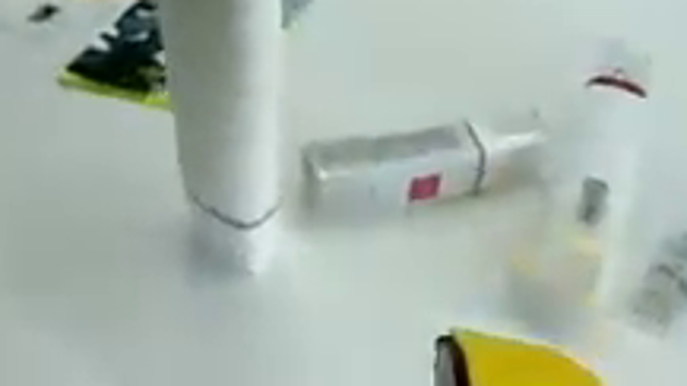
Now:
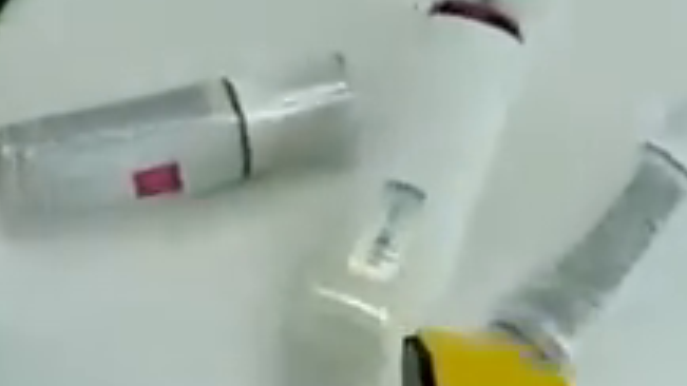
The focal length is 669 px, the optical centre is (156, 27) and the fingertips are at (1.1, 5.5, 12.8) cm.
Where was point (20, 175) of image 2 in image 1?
[323, 180]
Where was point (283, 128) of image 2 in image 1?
[507, 157]
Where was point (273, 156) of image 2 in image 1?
[498, 177]
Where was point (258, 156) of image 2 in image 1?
[488, 176]
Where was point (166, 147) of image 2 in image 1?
[435, 164]
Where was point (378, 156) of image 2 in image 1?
[563, 180]
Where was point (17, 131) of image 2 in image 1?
[322, 147]
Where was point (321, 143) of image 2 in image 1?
[527, 170]
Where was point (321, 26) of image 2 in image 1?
[506, 96]
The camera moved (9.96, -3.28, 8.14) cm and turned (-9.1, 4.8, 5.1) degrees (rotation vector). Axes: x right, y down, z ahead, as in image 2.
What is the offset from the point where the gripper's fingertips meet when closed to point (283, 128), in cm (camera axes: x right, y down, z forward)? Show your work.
In image 1: (507, 157)
Lens distortion: too large to triangulate
Depth by eye ≈ 21.4 cm
Right of the camera = (x - centre x) * depth / focal length = (283 - 156) * 21.4 / 669 = 4.1 cm
Down from the camera = (y - centre y) * depth / focal length = (128 - 27) * 21.4 / 669 = 3.2 cm
From the fingertips = (right, down, depth) - fingertips = (4.1, 3.2, 21.4) - (1.1, 5.5, 12.8) = (3.0, -2.3, 8.6) cm
Would closing now pinch that exact spot? no
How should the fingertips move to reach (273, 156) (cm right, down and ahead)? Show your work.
In image 1: (498, 177)
Lens distortion: too large to triangulate
Depth by eye ≈ 21.6 cm
Right of the camera ≈ 3.9 cm
Down from the camera ≈ 4.3 cm
From the fingertips = (right, down, depth) - fingertips = (3.9, 4.3, 21.6) - (1.1, 5.5, 12.8) = (2.8, -1.2, 8.8) cm
Would closing now pinch that exact spot? no
